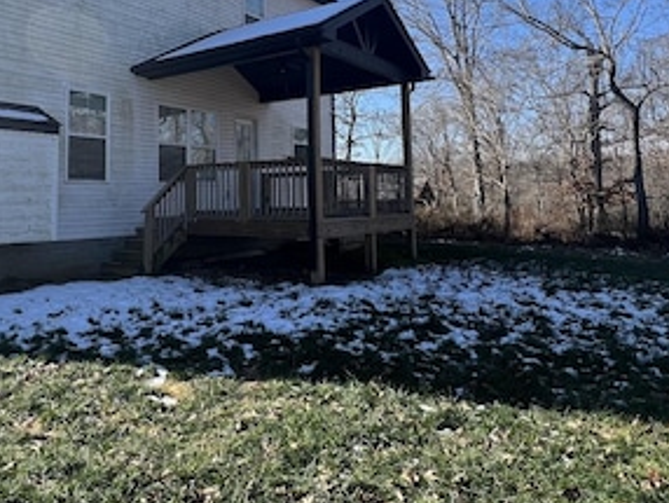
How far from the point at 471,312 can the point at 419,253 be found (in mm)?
6512

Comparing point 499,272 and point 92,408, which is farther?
point 499,272

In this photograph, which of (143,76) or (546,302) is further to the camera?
(143,76)

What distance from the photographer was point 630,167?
2511 centimetres

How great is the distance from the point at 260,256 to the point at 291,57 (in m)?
4.06

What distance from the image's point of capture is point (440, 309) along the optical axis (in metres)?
8.49

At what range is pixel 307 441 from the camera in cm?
427

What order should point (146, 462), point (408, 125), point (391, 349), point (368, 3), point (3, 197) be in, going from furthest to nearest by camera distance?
point (408, 125)
point (368, 3)
point (3, 197)
point (391, 349)
point (146, 462)

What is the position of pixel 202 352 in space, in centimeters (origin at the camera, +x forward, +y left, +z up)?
(614, 131, -92)

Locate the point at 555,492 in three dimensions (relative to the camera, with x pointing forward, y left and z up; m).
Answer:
(3.87, -1.16, -1.25)

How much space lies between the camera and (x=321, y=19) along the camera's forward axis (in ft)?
30.9

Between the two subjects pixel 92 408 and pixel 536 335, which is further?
pixel 536 335

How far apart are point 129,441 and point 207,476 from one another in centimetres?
70

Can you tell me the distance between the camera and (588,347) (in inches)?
280

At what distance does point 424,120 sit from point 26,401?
27.1m

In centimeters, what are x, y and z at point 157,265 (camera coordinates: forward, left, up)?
(1037, 302, -18)

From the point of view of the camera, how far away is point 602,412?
17.2ft

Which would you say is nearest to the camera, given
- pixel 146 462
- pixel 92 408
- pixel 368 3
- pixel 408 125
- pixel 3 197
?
pixel 146 462

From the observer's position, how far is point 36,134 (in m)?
8.96

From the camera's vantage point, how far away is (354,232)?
10693mm

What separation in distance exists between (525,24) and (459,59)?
11.0 feet

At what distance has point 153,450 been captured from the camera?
3.99 metres

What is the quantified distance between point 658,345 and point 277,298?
438 cm
